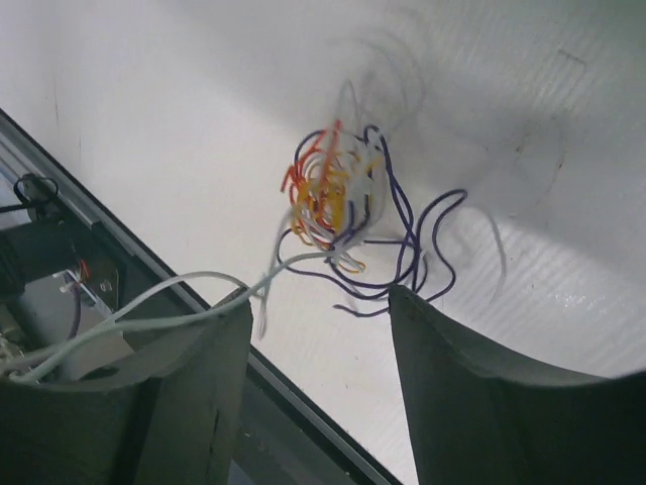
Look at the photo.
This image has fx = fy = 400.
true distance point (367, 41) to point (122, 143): 25 centimetres
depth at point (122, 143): 34 centimetres
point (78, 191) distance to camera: 43 centimetres
